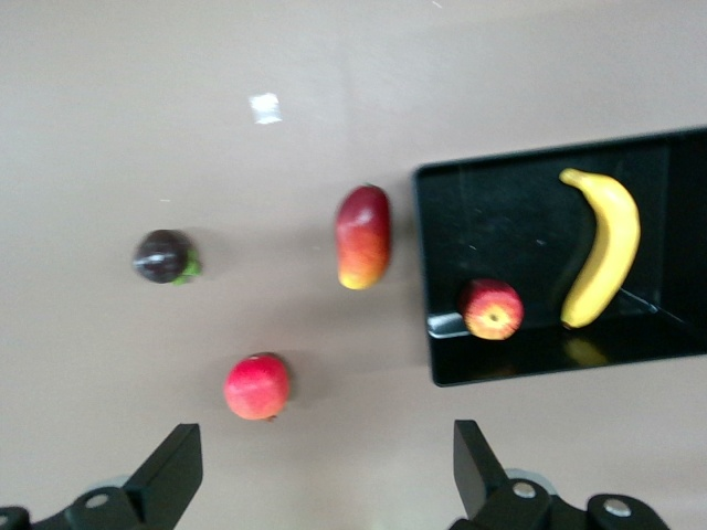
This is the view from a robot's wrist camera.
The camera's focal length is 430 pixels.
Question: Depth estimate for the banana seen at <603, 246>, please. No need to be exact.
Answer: 50 cm from the camera.

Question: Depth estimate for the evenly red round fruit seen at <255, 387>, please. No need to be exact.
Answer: 51 cm from the camera.

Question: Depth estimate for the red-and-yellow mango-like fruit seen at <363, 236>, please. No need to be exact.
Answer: 46 cm from the camera.

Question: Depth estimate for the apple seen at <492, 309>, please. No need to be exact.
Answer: 49 cm from the camera.

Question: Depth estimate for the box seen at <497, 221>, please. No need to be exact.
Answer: 52 cm from the camera.

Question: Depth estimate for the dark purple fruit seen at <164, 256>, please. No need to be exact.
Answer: 48 cm from the camera.

